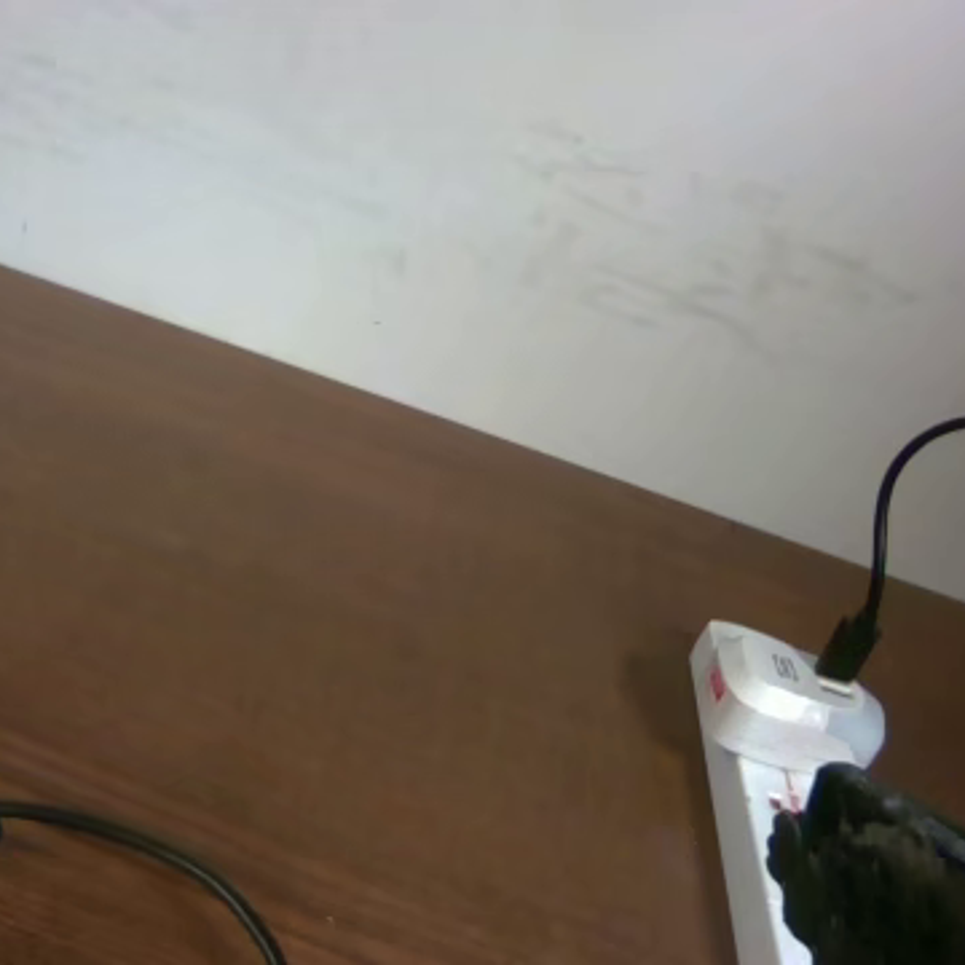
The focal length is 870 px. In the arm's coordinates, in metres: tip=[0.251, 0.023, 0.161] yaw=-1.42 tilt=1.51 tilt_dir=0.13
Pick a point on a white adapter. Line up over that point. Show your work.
White adapter: at (789, 722)
Going straight down, the gripper lands: below the image
Offset right in the image ≈ 0.201 m
Offset up in the image ≈ 0.195 m
Image right, in the arm's axes = (cos(yaw), sin(yaw)) = (cos(-1.42), sin(-1.42)) = (0.150, -0.989)
Image up, in the arm's axes = (-sin(yaw), cos(yaw)) = (0.989, 0.150)
Move = offset right × image right + offset up × image up = 0.201 × (0.150, -0.989) + 0.195 × (0.989, 0.150) = (0.223, -0.170) m
New position = tip + move = (0.251, 0.023) + (0.223, -0.170) = (0.474, -0.147) m
Length of the move = √(0.223² + (-0.170)²) = 0.280 m
Already lined up (within 0.02 m)? 0.280 ≥ 0.02, so no
